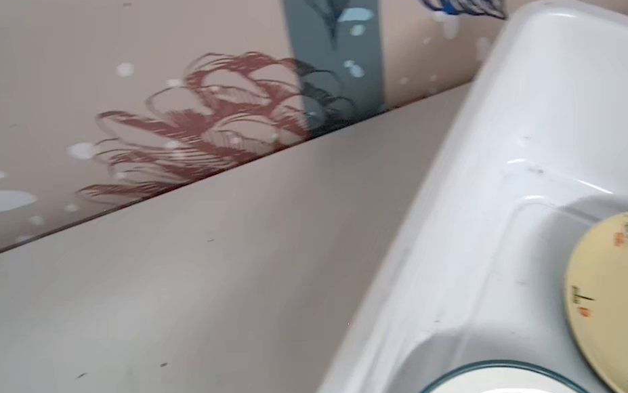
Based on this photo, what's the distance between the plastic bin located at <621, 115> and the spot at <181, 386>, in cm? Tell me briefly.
roughly 39.7 centimetres
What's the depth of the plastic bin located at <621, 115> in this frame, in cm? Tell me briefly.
It's about 33.9 centimetres away.
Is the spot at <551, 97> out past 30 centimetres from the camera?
yes
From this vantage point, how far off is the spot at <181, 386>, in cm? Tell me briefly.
The spot at <181, 386> sits about 36.2 centimetres away.
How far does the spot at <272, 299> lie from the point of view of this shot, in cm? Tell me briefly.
Estimated at 38.8 centimetres.
